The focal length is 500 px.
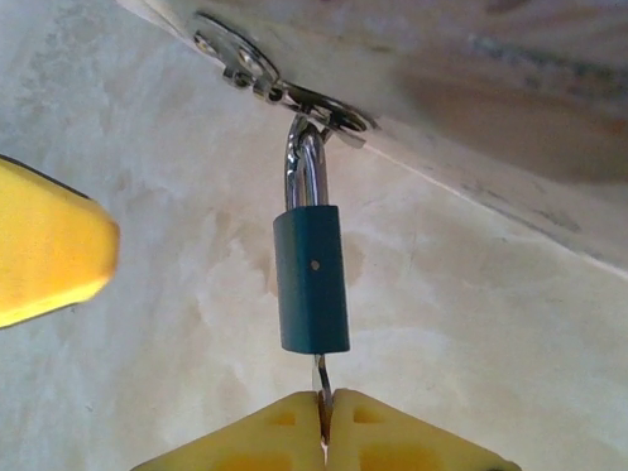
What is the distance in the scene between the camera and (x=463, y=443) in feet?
0.233

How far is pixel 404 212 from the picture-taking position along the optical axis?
13.9 cm

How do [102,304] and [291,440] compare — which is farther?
[102,304]

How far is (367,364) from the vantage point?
132 millimetres

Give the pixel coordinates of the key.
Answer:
(320,375)

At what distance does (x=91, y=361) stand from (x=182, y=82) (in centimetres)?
14.1

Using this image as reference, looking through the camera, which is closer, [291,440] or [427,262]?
[291,440]

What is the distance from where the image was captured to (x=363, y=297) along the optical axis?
0.456ft

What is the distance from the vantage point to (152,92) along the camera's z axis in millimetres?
269

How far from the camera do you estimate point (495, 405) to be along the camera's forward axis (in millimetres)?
108

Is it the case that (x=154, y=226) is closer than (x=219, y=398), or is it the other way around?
(x=219, y=398)

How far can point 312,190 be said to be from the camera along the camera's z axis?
8.9 centimetres

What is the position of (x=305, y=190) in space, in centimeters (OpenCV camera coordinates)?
(-0.2, -0.8, 8.9)

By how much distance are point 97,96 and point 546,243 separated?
30.1 centimetres

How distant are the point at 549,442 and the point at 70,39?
443 mm

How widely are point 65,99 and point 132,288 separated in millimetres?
216

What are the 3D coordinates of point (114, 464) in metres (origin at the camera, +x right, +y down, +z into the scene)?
(-0.077, 0.088, 0.191)

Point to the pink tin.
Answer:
(519, 37)

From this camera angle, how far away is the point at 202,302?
185 millimetres

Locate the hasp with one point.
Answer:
(300, 114)
